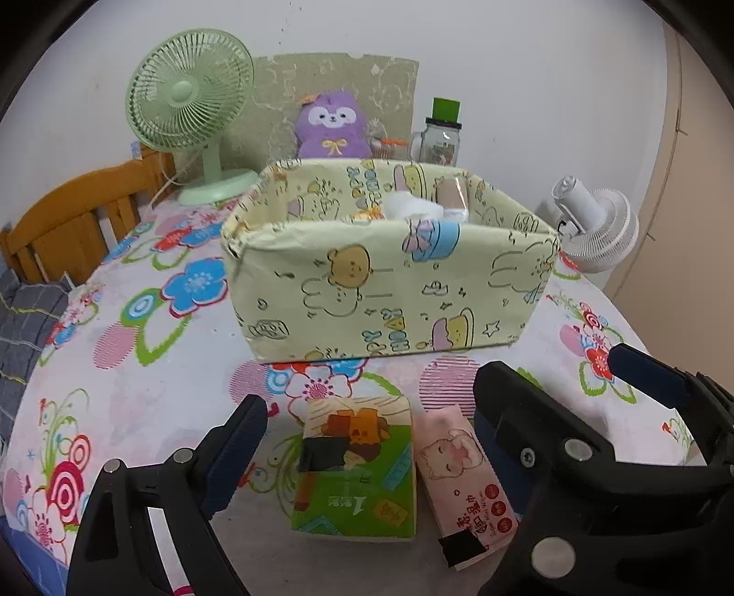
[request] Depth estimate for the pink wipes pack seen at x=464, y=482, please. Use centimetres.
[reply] 12.1cm
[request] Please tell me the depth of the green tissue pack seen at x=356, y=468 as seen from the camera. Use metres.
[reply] 0.111m
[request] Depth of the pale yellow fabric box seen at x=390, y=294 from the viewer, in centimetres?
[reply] 14.3cm
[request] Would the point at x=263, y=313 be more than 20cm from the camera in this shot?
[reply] no
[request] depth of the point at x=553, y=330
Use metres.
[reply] 0.222m
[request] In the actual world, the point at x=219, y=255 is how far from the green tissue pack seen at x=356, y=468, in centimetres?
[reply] 26.7cm
